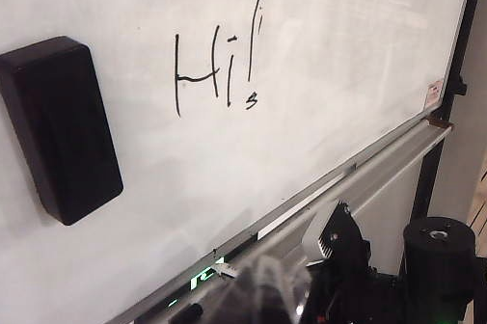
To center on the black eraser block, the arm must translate left.
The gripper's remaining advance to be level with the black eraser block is 17 centimeters.
